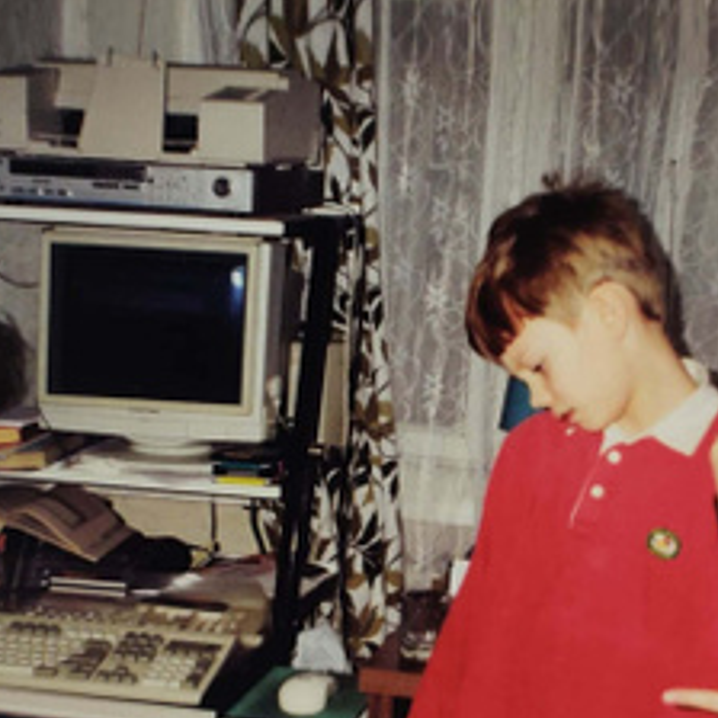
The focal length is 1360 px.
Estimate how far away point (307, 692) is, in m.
1.940
